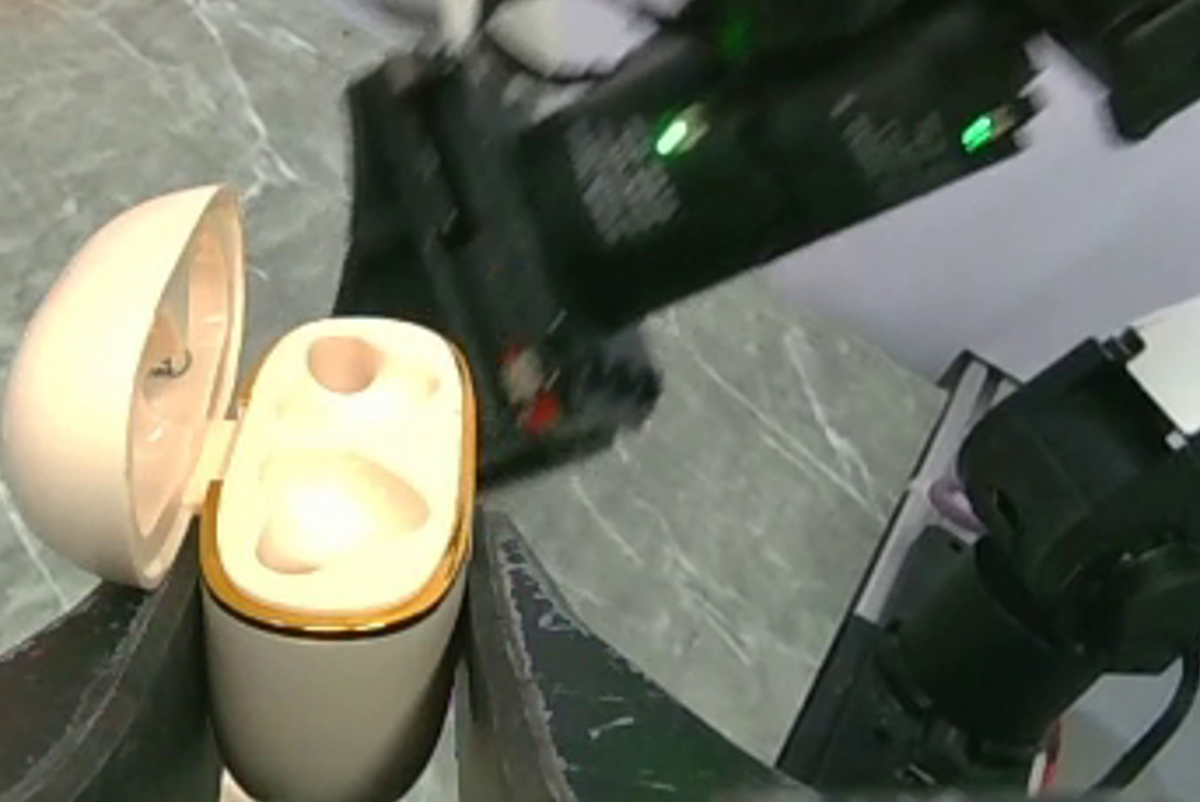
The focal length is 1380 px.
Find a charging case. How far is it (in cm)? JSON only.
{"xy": [323, 485], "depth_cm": 12.3}
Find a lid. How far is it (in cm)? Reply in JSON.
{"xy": [120, 379], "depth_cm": 10.6}
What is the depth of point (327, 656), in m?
0.107
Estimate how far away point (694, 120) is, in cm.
30.3
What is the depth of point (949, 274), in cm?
75.6
